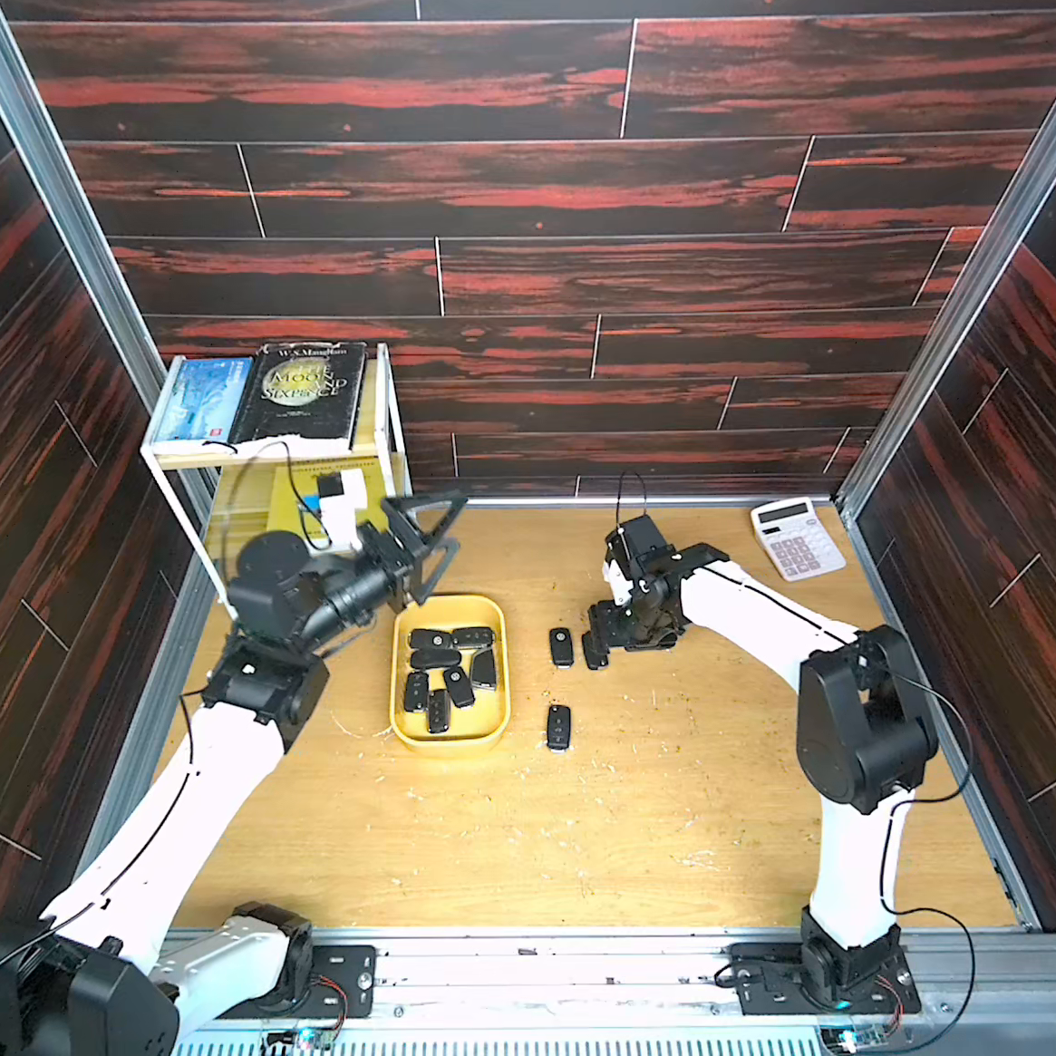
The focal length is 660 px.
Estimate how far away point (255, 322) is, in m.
0.97
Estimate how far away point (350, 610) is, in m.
0.60
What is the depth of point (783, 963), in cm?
75.8
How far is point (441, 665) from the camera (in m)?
1.00
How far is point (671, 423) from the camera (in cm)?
111.5
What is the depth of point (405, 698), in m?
0.97
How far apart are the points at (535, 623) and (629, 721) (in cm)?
21.9
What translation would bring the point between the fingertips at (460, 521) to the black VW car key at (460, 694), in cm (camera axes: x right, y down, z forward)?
-1.8, 23.1, 30.5
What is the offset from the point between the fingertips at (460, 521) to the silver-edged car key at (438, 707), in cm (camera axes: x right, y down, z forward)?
-4.9, 24.5, 28.5
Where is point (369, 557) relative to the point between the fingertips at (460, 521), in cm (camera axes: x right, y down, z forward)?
-8.1, 3.8, -5.6
